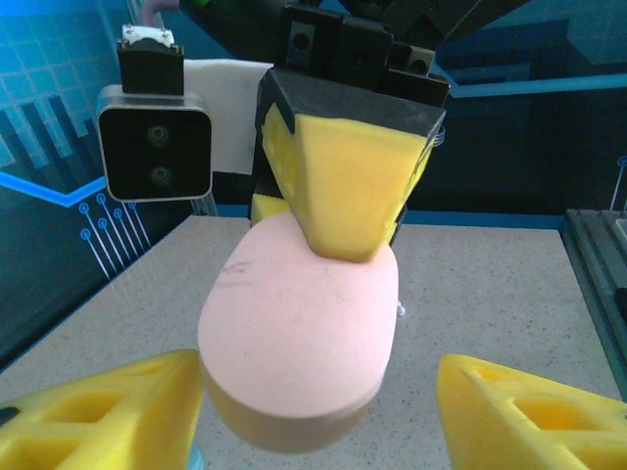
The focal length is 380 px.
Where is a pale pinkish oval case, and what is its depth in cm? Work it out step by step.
Pixel: (297, 323)
Endpoints: (258, 446), (321, 258)
Size in pixels = √((321 - 258)² + (446 - 258)²) = 198 px
True size ≈ 4.0 cm
Distance from the camera = focal length × true size / size in pixels = 380 × 4.0 / 198 = 7.7 cm
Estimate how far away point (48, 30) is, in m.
0.559
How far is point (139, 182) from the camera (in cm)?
15.5
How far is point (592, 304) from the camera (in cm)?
45.7
